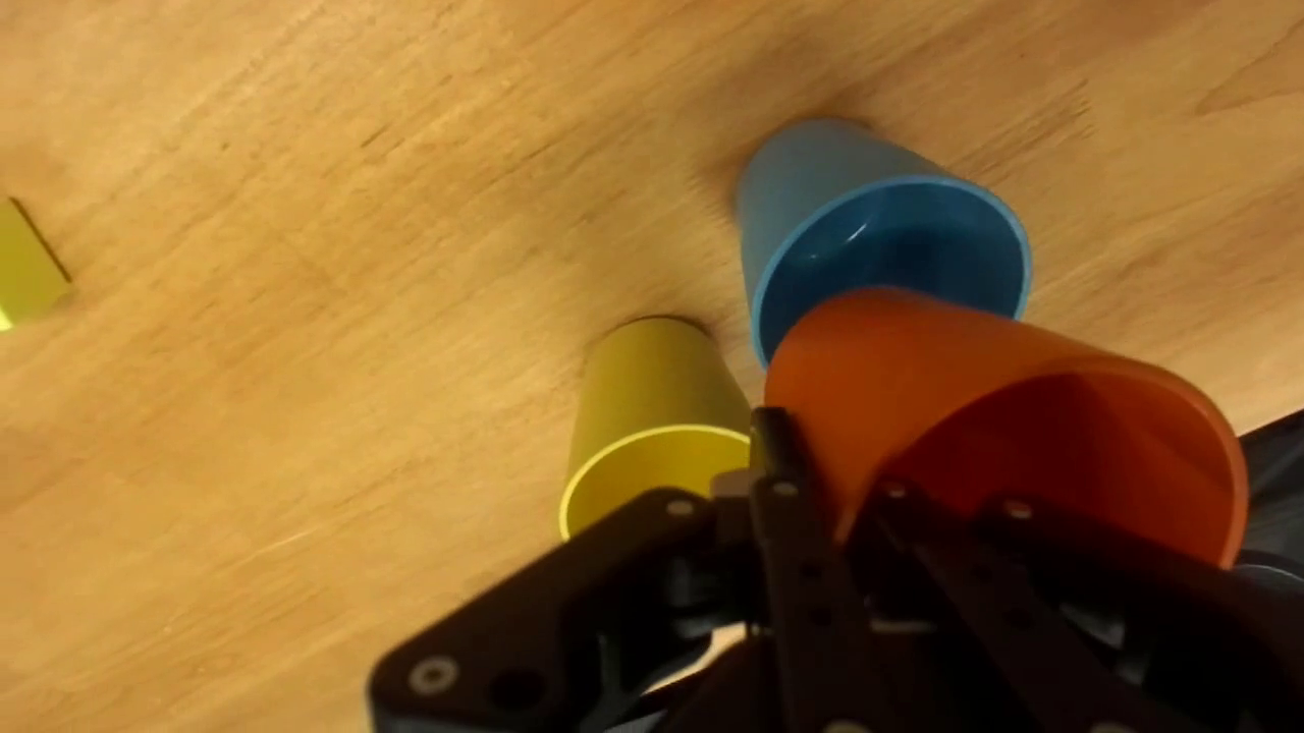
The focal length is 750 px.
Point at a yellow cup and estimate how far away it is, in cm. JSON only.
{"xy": [663, 418], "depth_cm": 22.5}
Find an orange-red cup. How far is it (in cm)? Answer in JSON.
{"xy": [939, 395], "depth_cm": 12.9}
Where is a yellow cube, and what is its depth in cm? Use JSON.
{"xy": [34, 283], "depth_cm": 25.2}
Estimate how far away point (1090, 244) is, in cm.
29.9
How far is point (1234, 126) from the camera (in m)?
0.28
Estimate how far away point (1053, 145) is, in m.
0.27
